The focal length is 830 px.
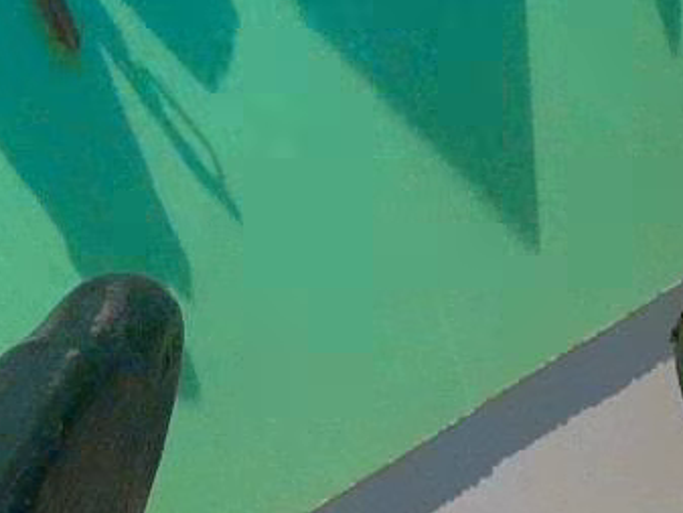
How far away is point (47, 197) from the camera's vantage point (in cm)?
20.6

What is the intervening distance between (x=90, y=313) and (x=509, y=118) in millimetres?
191

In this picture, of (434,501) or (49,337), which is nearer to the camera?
(49,337)

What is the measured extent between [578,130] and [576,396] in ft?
0.438

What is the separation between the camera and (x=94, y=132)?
0.204m

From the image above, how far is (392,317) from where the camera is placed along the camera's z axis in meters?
0.267

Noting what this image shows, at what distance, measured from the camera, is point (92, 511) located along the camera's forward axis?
76 mm

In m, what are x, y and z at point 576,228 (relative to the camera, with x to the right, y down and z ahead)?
(0.083, -0.010, 0.284)

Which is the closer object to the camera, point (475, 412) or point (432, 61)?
point (432, 61)

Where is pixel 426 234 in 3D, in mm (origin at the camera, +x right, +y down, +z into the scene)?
(27, -7, 258)

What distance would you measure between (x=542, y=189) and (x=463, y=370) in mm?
69

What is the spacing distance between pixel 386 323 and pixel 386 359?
0.046 feet

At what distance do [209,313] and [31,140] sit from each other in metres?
0.070

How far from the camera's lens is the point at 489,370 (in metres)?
0.294

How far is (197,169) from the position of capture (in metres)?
0.219

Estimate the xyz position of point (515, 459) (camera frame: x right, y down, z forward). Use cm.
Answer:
(7.5, 8.8, 34.9)

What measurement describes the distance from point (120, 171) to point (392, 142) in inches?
3.05

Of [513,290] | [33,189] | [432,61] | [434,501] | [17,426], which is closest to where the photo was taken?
[17,426]

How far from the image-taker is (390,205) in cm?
24.8

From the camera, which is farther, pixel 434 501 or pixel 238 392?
pixel 434 501

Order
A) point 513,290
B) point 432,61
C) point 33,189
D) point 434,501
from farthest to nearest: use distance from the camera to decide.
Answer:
point 434,501 → point 513,290 → point 432,61 → point 33,189

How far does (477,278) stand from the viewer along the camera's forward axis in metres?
0.274

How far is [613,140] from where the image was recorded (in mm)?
274
